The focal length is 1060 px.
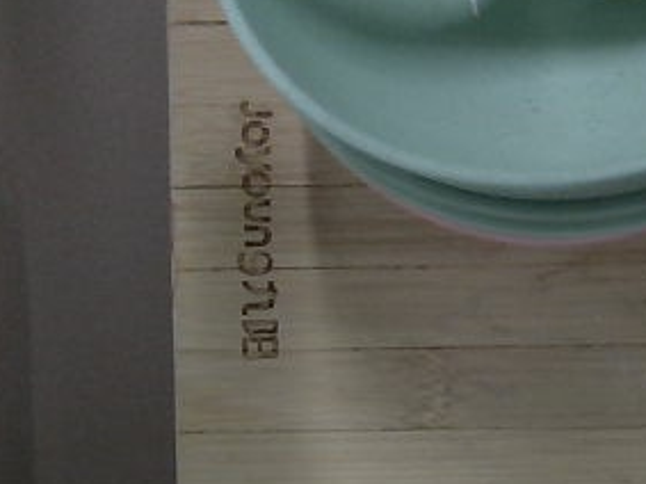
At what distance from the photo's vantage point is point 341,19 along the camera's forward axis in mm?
224

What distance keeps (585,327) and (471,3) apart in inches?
3.76

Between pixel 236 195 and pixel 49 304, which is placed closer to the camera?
pixel 236 195

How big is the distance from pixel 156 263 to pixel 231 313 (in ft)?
0.111

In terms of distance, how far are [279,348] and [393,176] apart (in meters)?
0.112

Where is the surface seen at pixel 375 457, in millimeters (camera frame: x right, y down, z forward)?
(14, 59, 286)

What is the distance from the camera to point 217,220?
0.296m

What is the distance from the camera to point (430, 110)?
0.720ft

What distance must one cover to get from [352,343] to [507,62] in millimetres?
96

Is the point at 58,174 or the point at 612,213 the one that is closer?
the point at 612,213

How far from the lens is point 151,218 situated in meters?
0.316

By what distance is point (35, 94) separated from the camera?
12.77 inches

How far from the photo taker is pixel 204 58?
0.983ft

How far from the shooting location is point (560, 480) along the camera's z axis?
0.278m

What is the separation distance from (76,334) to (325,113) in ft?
0.524

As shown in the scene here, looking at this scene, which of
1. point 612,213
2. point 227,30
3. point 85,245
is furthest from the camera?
point 85,245

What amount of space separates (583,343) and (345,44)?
111 mm

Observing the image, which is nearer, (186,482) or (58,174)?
(186,482)

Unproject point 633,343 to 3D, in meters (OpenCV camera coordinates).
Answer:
(0.084, 0.027, 0.277)

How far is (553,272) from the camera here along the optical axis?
0.924 feet

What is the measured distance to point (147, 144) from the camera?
0.318 m

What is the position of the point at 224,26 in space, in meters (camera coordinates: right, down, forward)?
(-0.026, -0.059, 0.299)

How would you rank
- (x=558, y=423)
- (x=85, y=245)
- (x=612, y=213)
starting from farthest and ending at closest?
1. (x=85, y=245)
2. (x=558, y=423)
3. (x=612, y=213)
